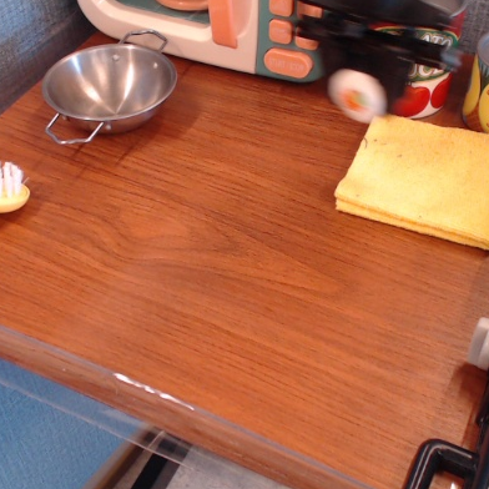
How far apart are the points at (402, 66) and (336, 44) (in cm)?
4.3
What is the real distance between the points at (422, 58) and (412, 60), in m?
0.009
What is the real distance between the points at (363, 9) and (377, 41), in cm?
2.4
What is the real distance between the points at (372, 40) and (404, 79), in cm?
3.1
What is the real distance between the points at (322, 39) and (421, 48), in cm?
5.8
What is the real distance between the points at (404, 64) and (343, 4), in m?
0.050
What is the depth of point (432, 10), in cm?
42.2
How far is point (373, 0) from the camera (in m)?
0.415
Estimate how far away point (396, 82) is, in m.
0.439
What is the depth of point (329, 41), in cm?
44.7
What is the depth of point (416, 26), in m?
0.414
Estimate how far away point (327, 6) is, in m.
0.438
